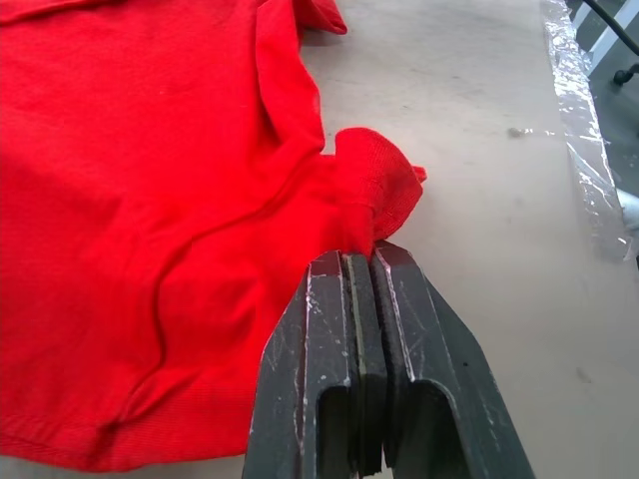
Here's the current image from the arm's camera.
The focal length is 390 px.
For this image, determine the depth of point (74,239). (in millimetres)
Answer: 134 mm
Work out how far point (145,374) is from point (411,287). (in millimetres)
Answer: 85 mm
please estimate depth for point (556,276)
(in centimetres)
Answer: 14.9 cm
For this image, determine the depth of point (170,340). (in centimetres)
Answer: 11.8 cm
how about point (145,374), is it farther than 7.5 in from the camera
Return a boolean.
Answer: false
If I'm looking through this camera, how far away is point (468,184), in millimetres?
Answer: 174 mm
